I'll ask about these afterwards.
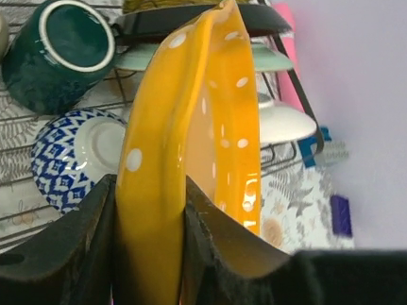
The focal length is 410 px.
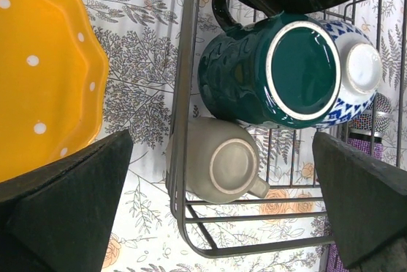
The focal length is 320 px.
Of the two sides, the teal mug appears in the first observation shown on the left.
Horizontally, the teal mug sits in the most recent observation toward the right.
